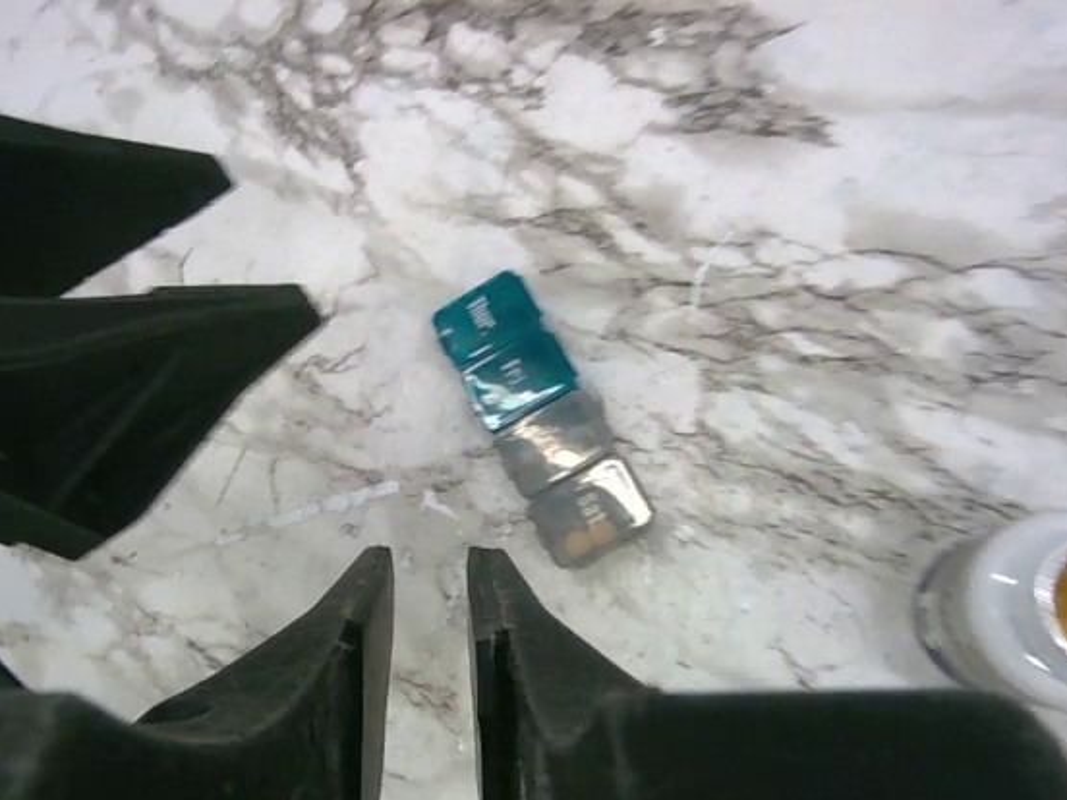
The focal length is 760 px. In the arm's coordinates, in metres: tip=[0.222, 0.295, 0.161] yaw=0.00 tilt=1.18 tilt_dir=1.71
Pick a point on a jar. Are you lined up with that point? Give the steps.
Jar: at (992, 628)
Where the gripper would land if it went straight down: (567, 616)
Gap right in the picture ≈ 0.118 m
Gap up in the picture ≈ -0.012 m
Picture right, in the arm's axes = (cos(yaw), sin(yaw)) = (cos(0.00), sin(0.00)) = (1.000, 0.000)
Picture up, in the arm's axes = (-sin(yaw), cos(yaw)) = (0.000, 1.000)
Move = gap right · picture right + gap up · picture up = 0.118 · (1.000, 0.000) + (-0.012) · (0.000, 1.000) = (0.118, -0.012) m
Goal = tip + move = (0.222, 0.295) + (0.118, -0.012) = (0.340, 0.283) m
Distance to move = √(0.118² + (-0.012)²) = 0.119 m
Lined up (within 0.02 m)? 0.119 ≥ 0.02, so no
